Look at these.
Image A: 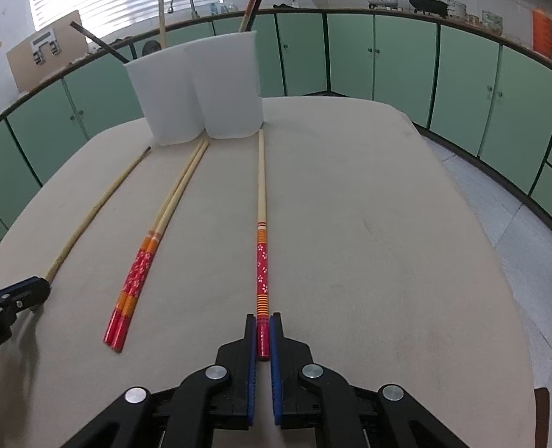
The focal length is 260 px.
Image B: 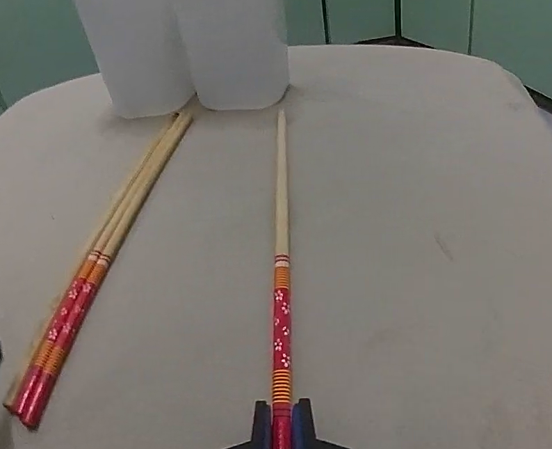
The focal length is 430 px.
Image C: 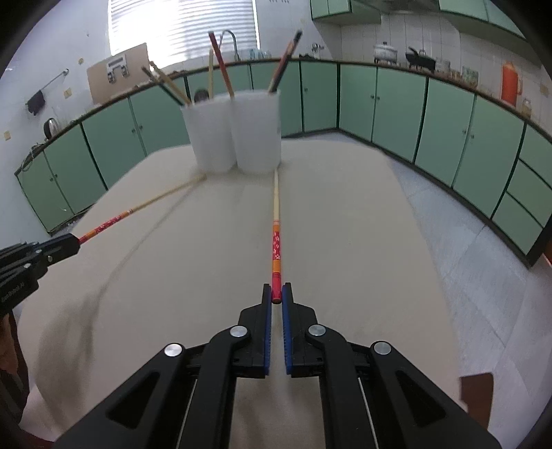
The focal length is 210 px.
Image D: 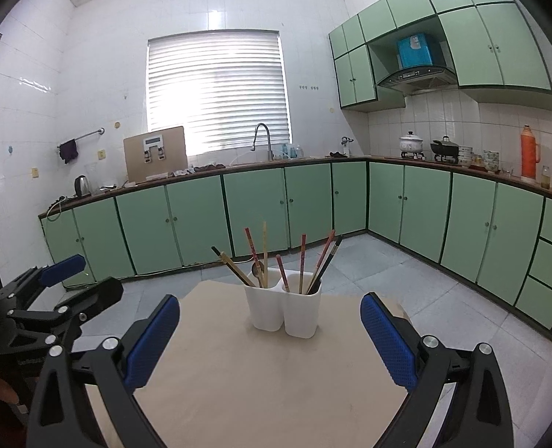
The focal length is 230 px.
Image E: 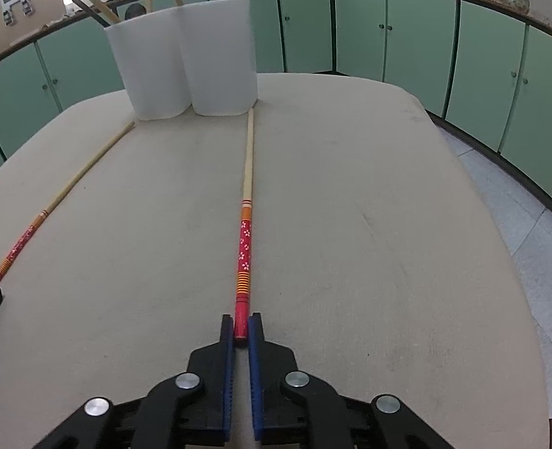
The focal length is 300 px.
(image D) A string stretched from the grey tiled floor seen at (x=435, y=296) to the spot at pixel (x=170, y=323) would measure 61.6 in.
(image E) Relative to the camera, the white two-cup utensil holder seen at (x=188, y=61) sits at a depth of 9.7 in.
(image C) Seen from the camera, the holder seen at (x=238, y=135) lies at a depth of 11.0 in.
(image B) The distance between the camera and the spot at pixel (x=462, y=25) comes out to 63.5 in.
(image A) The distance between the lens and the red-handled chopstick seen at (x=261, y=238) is 6.4 in.
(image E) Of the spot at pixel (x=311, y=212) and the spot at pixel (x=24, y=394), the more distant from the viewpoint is the spot at pixel (x=311, y=212).
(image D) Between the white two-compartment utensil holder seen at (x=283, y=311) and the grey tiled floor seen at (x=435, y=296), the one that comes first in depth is the white two-compartment utensil holder.
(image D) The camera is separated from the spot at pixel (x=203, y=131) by 79.2 in.
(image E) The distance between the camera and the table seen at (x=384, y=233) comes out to 6.3 in.
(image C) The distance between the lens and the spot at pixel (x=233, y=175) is 12.6 in.
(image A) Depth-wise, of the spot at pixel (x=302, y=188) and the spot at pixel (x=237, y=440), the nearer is the spot at pixel (x=237, y=440).
